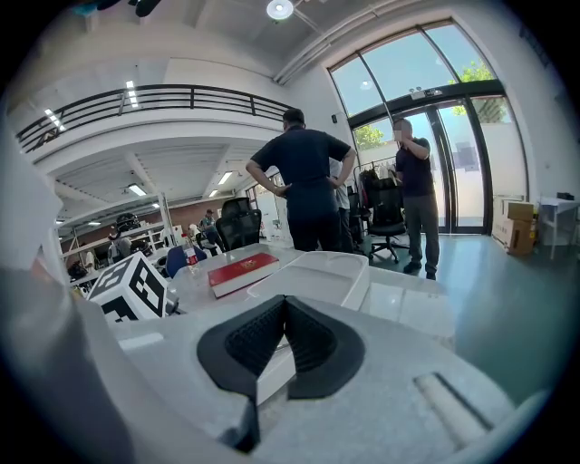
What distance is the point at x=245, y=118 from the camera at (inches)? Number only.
79.3
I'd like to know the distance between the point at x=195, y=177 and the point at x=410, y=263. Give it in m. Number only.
5.435
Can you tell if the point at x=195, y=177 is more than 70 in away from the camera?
Yes.
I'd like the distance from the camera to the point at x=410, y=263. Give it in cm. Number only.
132.6
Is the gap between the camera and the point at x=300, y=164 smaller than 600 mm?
No.
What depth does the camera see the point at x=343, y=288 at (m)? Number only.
0.233
